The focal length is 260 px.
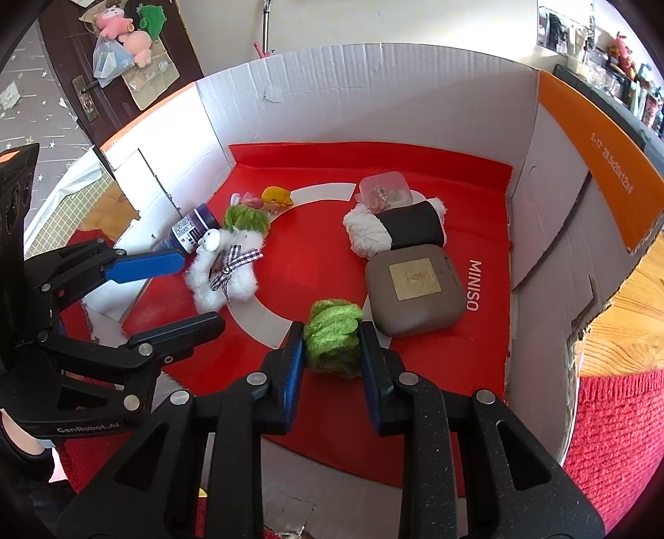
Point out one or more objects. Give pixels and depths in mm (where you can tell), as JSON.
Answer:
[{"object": "fuzzy green yarn ball", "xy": [332, 342], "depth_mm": 97}, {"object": "brown-grey rounded case", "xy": [415, 290], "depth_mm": 117}, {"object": "small clear plastic box", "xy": [384, 189]}, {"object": "red mat", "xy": [316, 265], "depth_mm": 161}, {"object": "white-and-black plush roll", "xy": [399, 228], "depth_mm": 143}]

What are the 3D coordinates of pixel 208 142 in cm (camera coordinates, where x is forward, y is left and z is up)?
(21.2, 12.1, 12.1)

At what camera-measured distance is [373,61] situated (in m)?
0.13

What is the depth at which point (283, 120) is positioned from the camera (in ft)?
0.62

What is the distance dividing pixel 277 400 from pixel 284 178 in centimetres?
19.3

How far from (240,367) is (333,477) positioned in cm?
7.7

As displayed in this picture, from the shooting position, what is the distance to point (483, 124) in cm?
13.0

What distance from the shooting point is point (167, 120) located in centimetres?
16.0

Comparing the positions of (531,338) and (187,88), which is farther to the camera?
(187,88)

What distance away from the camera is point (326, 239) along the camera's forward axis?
0.17 metres

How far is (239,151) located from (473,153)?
211 mm

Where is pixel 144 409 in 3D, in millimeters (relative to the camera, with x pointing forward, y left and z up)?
(68, 72, -56)

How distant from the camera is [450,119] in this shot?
14.1 cm

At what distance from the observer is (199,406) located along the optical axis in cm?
6.4

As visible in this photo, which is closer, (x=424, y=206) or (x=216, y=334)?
(x=216, y=334)

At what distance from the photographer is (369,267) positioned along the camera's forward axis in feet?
0.45

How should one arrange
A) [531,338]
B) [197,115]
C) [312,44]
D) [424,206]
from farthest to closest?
[312,44]
[197,115]
[424,206]
[531,338]

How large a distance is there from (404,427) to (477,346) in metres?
0.07
